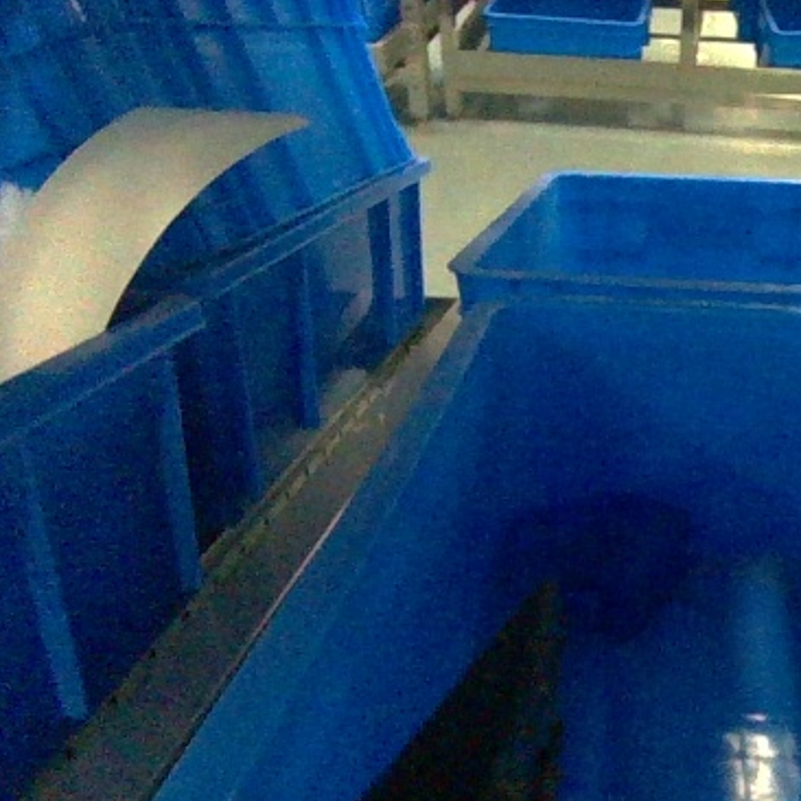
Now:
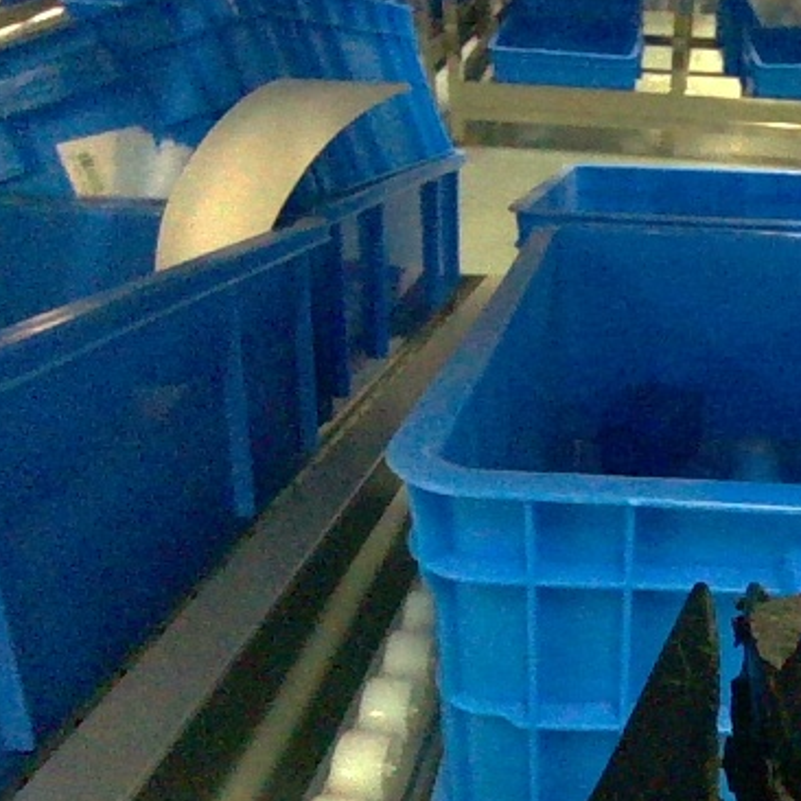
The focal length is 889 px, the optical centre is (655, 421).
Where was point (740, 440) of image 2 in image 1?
[737, 565]
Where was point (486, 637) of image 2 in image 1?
out of view
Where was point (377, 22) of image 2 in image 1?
[309, 14]
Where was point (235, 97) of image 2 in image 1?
[85, 132]
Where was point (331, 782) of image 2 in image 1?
out of view
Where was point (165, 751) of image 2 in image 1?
out of view
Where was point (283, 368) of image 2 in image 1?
[137, 502]
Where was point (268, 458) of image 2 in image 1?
[113, 626]
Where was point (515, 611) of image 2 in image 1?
out of view
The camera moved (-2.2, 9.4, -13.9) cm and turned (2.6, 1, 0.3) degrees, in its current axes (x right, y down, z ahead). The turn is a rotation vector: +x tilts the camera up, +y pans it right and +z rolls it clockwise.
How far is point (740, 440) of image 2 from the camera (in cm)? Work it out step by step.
Match in image 1: (737, 565)
Lens distortion: small
Without the rotation = (737, 565) rotated by (-2.6, -1, -0.3) degrees = (723, 606)
Parallax in y = 606 - 440 = 166 px
Pixels from centre = 606 - 421 = 185 px
Depth = (focal length · move down - pixels from centre · move ahead) / parallax = (889 · 9.4 - 185 · (-13.9)) / 166 = (8356.6 - (-2571.5)) / 166 = 10928.1 / 166 = 65.8 cm
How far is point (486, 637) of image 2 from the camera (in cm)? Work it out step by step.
Match in image 1: out of view, so can't triangulate
Depth ≈ 25.0 cm
